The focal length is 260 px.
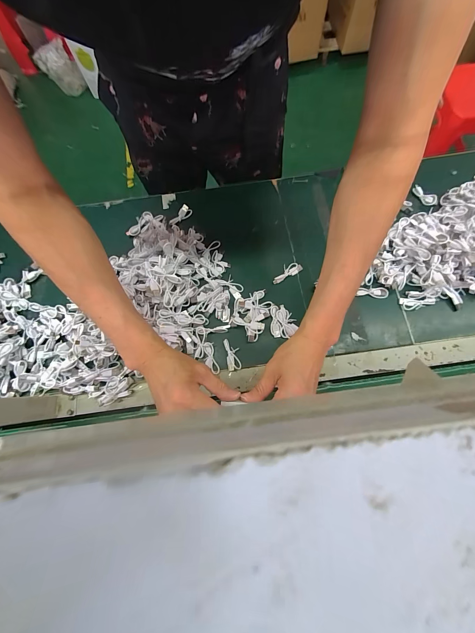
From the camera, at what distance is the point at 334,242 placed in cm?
34.6

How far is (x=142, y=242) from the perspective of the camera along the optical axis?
1.586 feet

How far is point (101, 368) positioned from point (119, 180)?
1896 millimetres

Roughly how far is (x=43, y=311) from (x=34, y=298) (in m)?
0.047

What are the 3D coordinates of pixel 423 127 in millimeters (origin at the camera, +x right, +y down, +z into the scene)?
(195, -198, 277)

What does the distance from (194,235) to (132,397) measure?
0.335 meters

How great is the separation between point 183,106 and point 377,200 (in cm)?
43.5

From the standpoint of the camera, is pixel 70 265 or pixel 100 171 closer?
pixel 70 265

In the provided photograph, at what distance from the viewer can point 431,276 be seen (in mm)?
472

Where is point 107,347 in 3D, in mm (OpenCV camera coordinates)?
(-226, 54, 460)

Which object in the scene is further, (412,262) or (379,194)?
(412,262)

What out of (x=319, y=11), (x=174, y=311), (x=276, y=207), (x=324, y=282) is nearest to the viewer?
(x=324, y=282)

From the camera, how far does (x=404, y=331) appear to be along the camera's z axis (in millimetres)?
485

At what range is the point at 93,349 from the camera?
46.0 cm

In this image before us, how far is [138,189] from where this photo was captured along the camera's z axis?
4.896 feet

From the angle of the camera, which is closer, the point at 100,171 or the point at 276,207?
the point at 276,207

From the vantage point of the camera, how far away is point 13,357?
480 millimetres

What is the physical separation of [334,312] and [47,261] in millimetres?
362

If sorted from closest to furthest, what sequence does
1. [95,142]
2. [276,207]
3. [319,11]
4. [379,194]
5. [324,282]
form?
[379,194]
[324,282]
[276,207]
[319,11]
[95,142]

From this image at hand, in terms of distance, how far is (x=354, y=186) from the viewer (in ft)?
1.039

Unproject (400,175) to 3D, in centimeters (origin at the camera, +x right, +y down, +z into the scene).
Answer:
(18.1, -15.7, 29.4)

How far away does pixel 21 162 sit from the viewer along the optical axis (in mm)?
265

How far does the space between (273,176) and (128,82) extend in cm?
39.6
